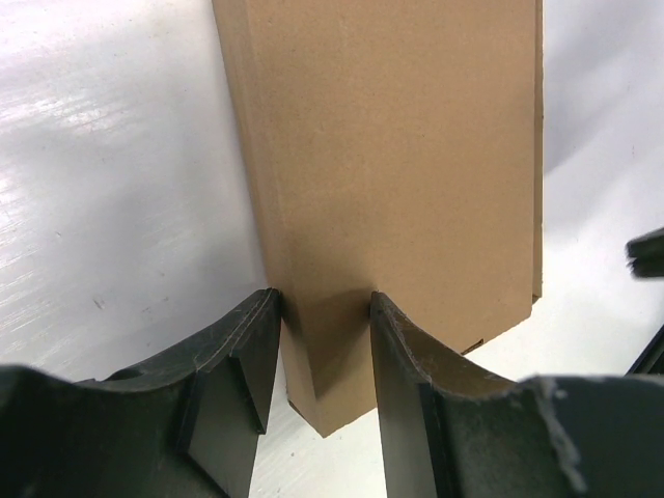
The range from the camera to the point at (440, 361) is 0.082 metres.
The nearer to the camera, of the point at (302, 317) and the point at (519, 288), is the point at (302, 317).
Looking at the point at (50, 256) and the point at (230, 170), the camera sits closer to the point at (50, 256).
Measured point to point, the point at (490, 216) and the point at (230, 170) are 0.111 metres apart.
